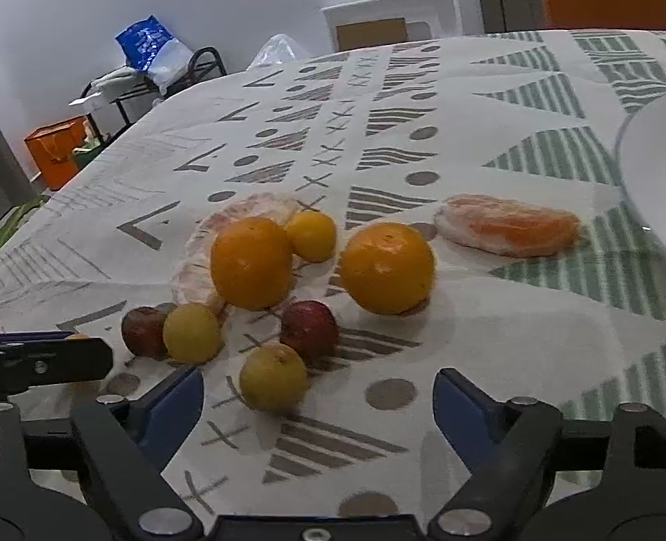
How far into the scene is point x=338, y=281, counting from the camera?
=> About 238 mm.
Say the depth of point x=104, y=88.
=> About 1835 mm.
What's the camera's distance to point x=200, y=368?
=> About 218 mm.
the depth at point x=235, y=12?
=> About 1695 mm.
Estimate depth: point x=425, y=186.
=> About 274 mm.
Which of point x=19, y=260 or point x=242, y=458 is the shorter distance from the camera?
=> Point x=242, y=458.
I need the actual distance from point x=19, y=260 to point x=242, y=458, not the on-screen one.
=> About 282 mm.
